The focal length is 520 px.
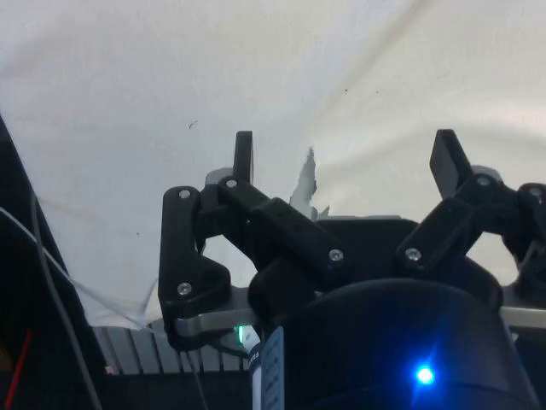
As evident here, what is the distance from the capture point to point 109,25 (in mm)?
542

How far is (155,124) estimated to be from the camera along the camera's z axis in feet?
2.065

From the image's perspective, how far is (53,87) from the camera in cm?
58.9

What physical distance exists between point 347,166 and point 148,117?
0.261 metres

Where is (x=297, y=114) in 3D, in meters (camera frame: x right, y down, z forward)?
(0.027, -0.120, 0.626)

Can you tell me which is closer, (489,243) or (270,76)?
(270,76)

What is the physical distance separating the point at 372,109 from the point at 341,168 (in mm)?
95

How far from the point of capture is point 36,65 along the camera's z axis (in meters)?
0.570

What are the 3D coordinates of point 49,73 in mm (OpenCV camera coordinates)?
(-249, -155, 576)

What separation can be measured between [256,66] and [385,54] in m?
0.143

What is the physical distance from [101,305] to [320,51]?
568mm

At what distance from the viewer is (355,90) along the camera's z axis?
605 millimetres

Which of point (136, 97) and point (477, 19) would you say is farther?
point (136, 97)

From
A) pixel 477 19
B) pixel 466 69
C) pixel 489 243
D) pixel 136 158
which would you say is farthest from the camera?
pixel 489 243

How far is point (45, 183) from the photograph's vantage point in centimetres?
68.8

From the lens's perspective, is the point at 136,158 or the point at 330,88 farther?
the point at 136,158

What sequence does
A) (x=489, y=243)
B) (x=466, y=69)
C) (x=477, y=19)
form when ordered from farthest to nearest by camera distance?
1. (x=489, y=243)
2. (x=466, y=69)
3. (x=477, y=19)

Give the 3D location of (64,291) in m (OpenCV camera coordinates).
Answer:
(-0.342, 0.126, 0.850)

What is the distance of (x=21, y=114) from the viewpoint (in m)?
0.613

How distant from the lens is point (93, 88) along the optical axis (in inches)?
23.33

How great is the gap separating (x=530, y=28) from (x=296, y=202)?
0.346 meters

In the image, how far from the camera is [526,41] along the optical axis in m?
0.573

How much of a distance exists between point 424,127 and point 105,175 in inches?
16.28
